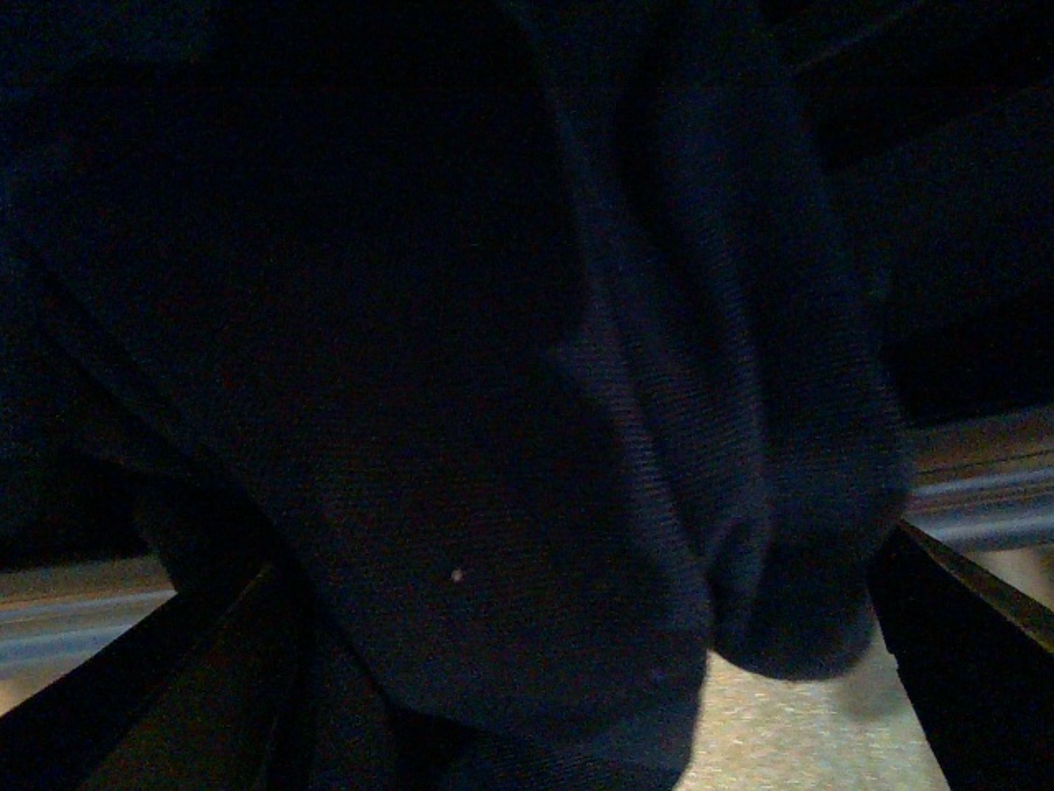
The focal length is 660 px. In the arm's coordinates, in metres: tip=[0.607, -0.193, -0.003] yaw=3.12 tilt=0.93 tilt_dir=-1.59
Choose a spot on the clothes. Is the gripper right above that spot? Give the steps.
Clothes: at (544, 429)
Where the gripper would land: (592, 524)
Error right in the image ≈ -0.009 m
Error up in the image ≈ 0.005 m
Image right, in the arm's axes = (cos(yaw), sin(yaw)) = (cos(3.12), sin(3.12)) = (-1.000, 0.022)
Image up, in the arm's axes = (-sin(yaw), cos(yaw)) = (-0.022, -1.000)
Move = error right × image right + error up × image up = -0.009 × (-1.000, 0.022) + 0.005 × (-0.022, -1.000) = (0.009, -0.005) m
New position = tip + move = (0.607, -0.193) + (0.009, -0.005) = (0.616, -0.198) m
Length of the move = √(0.009² + (-0.005)²) = 0.010 m
Lined up (within 0.02 m)? 0.010 < 0.02, so yes
